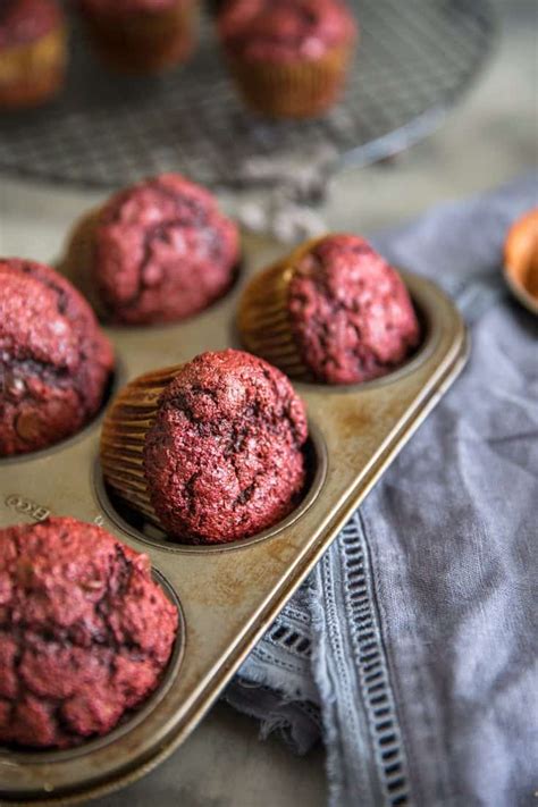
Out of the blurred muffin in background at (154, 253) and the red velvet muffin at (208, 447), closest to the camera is the red velvet muffin.
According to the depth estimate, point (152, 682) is 0.44 metres from the camera.
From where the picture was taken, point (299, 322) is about 0.54 metres away.
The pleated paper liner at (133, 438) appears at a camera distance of 0.49 metres.
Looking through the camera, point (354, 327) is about 0.54 metres away.
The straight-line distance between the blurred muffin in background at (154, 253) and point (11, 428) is 0.10 metres.
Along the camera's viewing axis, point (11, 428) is 0.51 metres out.
